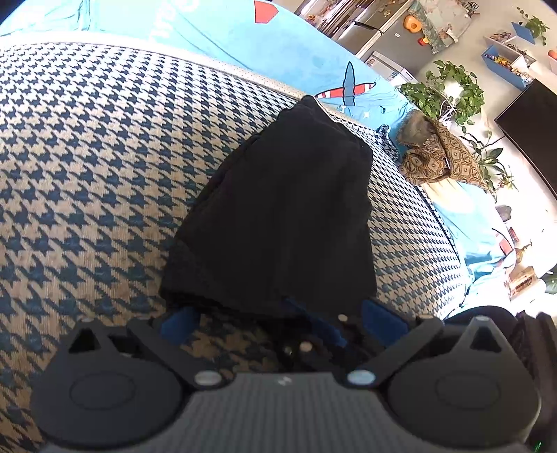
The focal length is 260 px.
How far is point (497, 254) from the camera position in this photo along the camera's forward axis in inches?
19.58

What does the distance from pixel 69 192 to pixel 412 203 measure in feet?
2.013

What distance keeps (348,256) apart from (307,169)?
4.50 inches

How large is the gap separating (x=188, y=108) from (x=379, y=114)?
0.616m

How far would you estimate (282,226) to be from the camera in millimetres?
237

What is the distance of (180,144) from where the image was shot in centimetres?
24.4

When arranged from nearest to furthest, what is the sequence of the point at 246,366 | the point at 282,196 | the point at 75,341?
the point at 75,341 < the point at 246,366 < the point at 282,196

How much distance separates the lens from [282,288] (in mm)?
202

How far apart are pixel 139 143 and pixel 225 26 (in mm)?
335

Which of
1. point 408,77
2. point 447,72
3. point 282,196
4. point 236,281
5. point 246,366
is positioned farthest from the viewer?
point 408,77

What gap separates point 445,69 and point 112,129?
6.152 ft

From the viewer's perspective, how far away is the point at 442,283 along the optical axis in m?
0.427

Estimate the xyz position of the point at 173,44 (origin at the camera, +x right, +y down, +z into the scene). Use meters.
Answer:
(-0.198, -0.350, 0.334)

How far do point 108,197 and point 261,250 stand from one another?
133 mm

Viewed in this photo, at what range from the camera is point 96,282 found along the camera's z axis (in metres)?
0.130

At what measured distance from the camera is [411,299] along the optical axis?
32.9cm

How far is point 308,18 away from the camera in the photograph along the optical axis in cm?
392.4

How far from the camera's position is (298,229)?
0.248 m

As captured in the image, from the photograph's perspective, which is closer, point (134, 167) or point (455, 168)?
point (134, 167)

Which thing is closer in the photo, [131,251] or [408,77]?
[131,251]

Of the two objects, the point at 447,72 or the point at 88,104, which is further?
the point at 447,72

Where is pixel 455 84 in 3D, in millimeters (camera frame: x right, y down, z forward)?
(1102, -998, 1165)

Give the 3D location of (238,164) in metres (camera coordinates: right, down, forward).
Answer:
(-0.046, -0.076, 0.249)
